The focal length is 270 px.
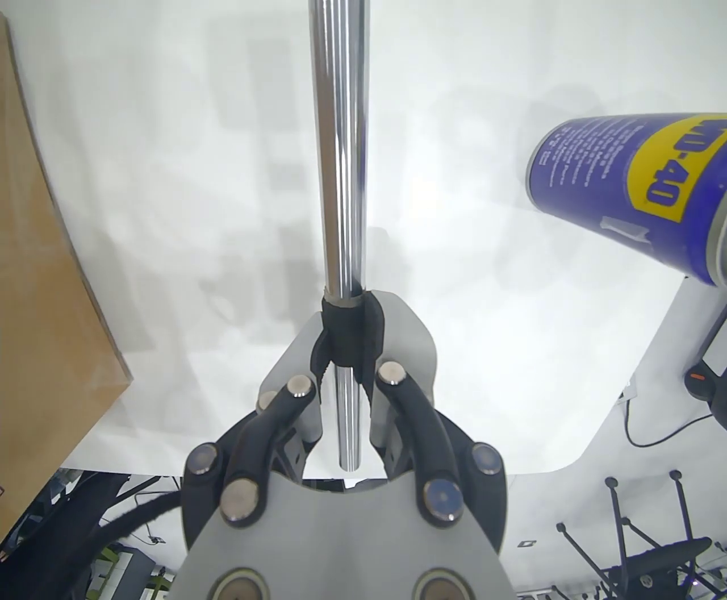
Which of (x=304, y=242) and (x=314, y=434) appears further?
(x=304, y=242)

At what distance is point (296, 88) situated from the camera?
0.387 ft

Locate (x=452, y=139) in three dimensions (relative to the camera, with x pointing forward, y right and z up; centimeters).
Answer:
(12.8, 4.5, 7.6)

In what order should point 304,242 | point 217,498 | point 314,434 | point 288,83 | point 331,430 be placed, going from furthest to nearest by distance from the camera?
point 331,430 → point 304,242 → point 288,83 → point 314,434 → point 217,498

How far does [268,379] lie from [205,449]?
2.5 centimetres

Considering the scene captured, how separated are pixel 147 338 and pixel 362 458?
0.702 ft

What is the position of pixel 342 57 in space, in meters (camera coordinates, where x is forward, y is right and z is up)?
(0.067, -0.004, 0.062)

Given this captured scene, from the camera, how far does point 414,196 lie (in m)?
0.14

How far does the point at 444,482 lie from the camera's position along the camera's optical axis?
57 mm

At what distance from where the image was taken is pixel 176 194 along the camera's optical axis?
142 mm

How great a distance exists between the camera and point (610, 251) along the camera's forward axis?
0.15 m

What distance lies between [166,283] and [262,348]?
7.5 cm

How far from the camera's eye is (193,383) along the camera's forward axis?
8.53 inches

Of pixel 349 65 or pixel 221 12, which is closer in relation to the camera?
pixel 349 65

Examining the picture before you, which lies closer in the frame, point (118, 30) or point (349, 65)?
point (349, 65)

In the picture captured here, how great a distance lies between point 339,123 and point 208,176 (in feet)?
0.32

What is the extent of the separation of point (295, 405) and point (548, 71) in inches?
6.75

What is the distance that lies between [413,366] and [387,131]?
0.355 feet

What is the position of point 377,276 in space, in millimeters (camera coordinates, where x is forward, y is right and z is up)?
(167, 11, 13)

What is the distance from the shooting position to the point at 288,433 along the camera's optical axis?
0.08 metres

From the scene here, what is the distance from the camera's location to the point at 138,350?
0.657 feet

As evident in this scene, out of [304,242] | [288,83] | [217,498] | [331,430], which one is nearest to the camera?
[217,498]

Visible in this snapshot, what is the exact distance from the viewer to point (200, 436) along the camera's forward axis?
0.25 m
